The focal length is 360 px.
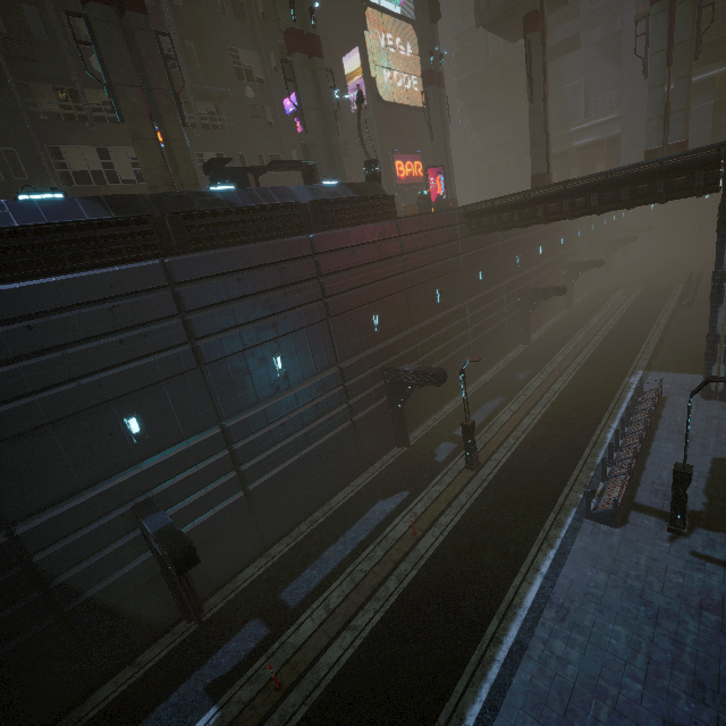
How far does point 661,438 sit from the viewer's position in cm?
1684

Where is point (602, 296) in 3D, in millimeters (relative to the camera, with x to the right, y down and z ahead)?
(27594, -7632, 41750)

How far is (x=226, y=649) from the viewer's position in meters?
11.5

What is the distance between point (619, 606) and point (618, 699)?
98.9 inches

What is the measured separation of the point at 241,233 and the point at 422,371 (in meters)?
9.81

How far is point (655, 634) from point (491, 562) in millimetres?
4427

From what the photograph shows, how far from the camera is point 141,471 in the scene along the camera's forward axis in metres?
11.5

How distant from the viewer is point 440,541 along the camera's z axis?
13.8m

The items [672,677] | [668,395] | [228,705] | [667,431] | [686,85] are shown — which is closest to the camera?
[672,677]

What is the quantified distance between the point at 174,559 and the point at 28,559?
4.76 meters

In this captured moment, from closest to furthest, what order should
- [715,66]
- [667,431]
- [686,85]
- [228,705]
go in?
[228,705]
[667,431]
[686,85]
[715,66]

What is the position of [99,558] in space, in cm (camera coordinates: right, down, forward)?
(-787, 584, 1084)

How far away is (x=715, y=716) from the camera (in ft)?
26.1

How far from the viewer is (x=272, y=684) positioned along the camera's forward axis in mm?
10289

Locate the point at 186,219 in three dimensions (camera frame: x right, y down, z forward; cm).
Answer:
(-607, -494, 1249)

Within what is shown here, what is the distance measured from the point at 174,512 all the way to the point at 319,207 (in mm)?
13407

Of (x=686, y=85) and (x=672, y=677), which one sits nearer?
(x=672, y=677)

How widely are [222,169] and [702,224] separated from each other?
245ft

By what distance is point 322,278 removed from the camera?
1620cm

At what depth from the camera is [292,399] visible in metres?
15.3

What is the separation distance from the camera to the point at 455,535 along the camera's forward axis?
1394 cm

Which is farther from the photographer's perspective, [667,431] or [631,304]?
[631,304]

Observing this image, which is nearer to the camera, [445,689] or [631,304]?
[445,689]
